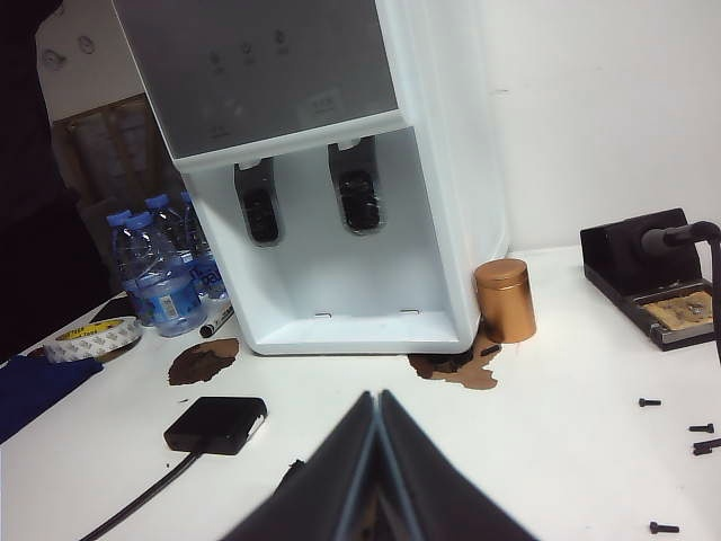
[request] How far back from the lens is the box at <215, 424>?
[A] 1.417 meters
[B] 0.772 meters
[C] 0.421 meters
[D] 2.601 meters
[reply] C
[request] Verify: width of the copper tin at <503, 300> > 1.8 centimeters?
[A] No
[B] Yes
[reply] B
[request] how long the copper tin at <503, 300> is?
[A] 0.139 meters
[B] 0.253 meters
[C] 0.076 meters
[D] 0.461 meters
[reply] C
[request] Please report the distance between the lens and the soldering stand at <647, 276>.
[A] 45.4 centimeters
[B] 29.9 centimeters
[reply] A
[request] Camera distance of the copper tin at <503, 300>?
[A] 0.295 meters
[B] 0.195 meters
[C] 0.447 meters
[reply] C
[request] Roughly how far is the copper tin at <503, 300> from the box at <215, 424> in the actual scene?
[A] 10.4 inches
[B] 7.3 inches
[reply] A
